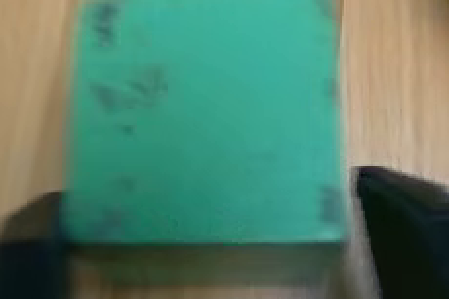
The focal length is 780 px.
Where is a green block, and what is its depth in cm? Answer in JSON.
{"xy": [205, 124], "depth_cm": 11.9}
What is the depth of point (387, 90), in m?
0.15
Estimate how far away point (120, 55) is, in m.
0.12
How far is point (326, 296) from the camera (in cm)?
15.1
